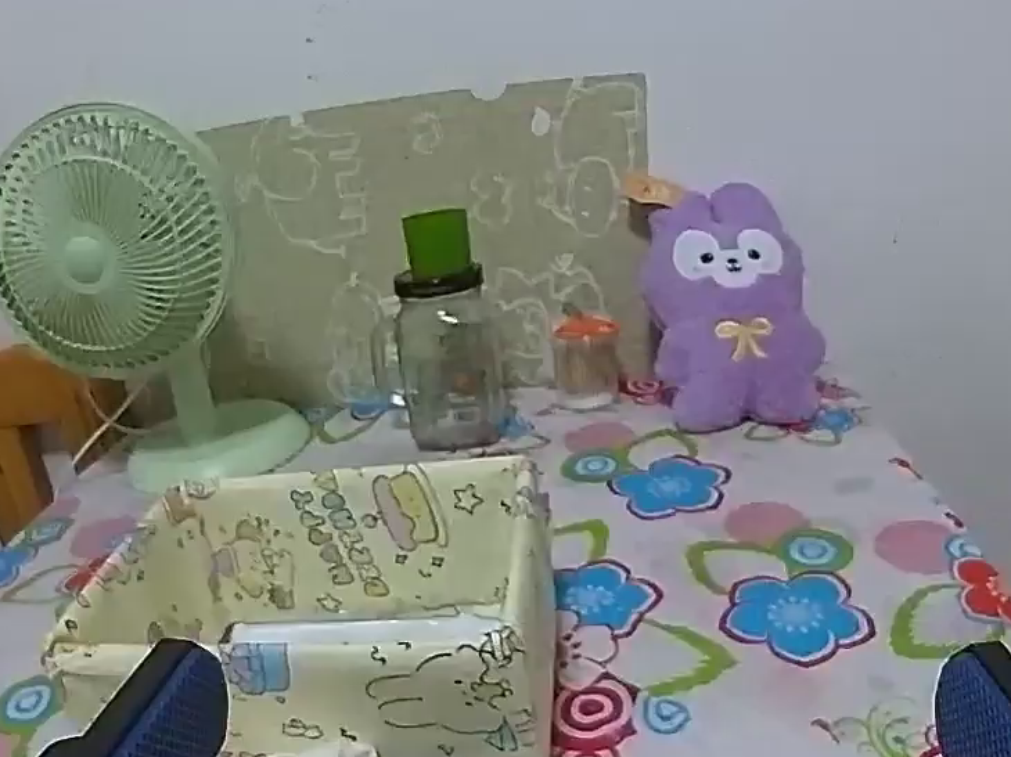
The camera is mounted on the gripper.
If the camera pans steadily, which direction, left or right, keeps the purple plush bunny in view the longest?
Right

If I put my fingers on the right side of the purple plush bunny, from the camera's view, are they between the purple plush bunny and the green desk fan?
No

